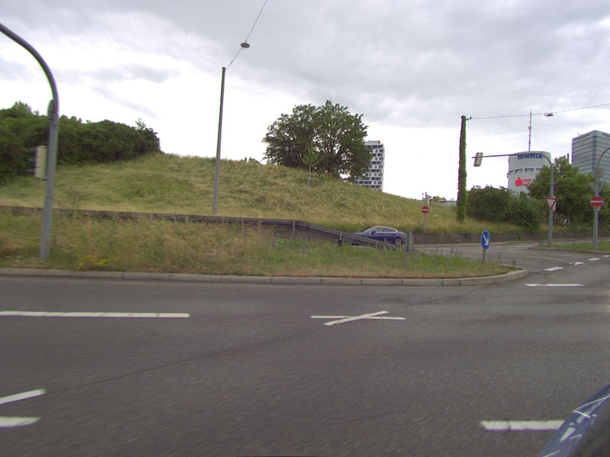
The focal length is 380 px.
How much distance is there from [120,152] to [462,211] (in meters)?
33.8

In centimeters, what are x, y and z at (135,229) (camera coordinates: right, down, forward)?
(-504, 2, 1099)

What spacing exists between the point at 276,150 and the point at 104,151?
20.5 metres

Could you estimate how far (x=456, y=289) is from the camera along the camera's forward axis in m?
8.97

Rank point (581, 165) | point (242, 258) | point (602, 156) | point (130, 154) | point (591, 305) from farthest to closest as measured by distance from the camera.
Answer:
point (581, 165), point (130, 154), point (602, 156), point (242, 258), point (591, 305)

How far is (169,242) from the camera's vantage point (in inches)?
414

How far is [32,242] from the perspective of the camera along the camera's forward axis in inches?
389

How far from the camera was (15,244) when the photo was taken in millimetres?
9665

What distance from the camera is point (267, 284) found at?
348 inches

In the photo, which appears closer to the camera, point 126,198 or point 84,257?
point 84,257

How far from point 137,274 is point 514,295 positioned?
28.1ft

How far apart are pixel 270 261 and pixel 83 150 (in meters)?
32.7

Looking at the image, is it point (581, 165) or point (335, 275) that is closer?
point (335, 275)

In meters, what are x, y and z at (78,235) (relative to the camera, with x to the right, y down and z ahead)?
(-6.72, 0.19, 10.82)

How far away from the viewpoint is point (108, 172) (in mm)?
31697

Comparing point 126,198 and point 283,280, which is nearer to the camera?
point 283,280

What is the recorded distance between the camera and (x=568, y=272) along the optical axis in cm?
1236

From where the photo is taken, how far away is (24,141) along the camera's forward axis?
30.7 metres

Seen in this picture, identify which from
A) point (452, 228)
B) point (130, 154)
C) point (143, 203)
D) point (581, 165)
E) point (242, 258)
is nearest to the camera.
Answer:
point (242, 258)

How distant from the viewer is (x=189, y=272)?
9286 mm

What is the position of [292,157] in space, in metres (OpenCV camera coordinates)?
(-1.66, -8.82, 49.00)

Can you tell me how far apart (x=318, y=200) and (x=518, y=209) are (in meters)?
24.7

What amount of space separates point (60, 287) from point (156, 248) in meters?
3.04
